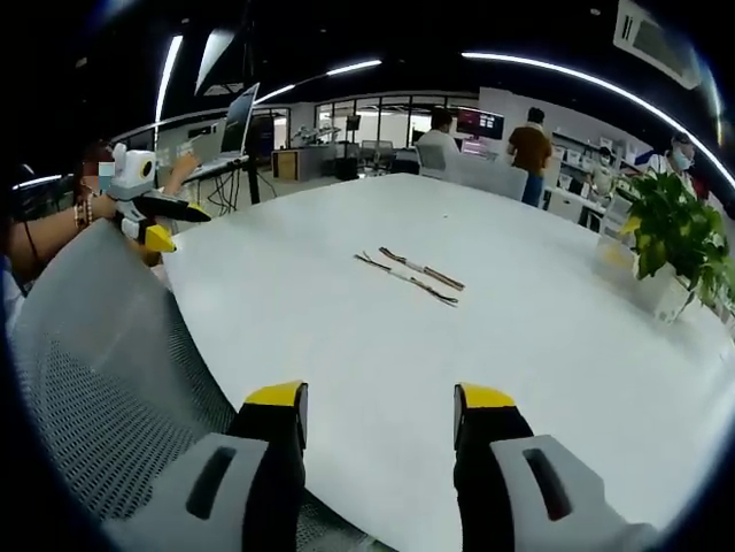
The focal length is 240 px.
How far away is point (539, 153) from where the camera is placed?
1.755 meters

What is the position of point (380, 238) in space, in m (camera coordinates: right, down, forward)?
(0.011, -0.077, 0.455)

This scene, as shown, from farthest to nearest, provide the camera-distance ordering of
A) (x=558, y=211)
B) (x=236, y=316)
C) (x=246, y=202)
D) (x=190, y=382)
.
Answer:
1. (x=246, y=202)
2. (x=558, y=211)
3. (x=236, y=316)
4. (x=190, y=382)

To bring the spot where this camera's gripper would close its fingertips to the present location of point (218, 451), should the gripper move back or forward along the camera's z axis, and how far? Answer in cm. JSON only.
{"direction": "back", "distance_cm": 7.9}

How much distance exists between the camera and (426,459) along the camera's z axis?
0.458 feet

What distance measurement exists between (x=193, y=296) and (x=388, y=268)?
29.8 centimetres

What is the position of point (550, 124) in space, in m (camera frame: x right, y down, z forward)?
(3.905, -3.435, 3.480)

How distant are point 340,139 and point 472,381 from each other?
607.6 cm

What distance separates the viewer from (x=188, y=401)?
0.155 metres

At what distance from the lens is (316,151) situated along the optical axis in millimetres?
4534

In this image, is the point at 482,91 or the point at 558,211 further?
the point at 482,91

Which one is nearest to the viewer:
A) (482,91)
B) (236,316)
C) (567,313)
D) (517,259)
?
(236,316)

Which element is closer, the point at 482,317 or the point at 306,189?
the point at 482,317

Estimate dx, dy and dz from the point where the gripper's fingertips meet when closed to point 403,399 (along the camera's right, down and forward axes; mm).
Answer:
(13, 45, 58)

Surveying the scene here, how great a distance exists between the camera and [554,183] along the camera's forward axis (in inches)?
88.09

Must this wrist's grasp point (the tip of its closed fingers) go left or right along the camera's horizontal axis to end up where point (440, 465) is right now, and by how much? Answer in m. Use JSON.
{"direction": "right", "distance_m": 0.037}

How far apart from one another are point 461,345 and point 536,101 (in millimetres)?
6230

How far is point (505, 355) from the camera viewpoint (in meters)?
0.223

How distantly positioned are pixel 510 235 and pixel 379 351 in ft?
1.579

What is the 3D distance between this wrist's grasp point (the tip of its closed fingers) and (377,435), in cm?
7.0

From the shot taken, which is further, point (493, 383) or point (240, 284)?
point (240, 284)

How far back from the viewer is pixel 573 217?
6.751ft

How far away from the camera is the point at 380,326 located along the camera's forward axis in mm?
261

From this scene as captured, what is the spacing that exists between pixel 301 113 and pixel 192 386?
715.0 centimetres

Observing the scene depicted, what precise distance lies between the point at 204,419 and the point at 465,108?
3.763 metres

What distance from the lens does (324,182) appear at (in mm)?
4448

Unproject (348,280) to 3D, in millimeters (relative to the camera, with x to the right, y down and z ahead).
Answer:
(-36, 1, 334)
